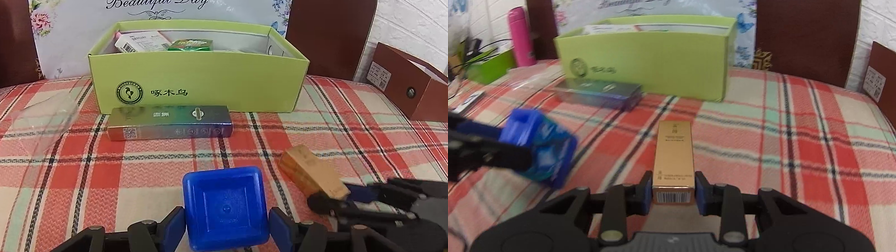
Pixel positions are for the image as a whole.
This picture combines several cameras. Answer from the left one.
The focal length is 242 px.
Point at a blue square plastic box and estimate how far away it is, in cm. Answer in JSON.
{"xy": [225, 208], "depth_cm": 14.4}
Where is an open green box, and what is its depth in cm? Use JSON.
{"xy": [198, 76], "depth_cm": 27.5}
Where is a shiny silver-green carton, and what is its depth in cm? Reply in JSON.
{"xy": [170, 126], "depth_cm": 26.0}
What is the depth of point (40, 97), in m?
0.30
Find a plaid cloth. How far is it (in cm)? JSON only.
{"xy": [100, 180], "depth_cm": 21.8}
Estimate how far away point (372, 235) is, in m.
0.08
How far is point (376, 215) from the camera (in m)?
0.14
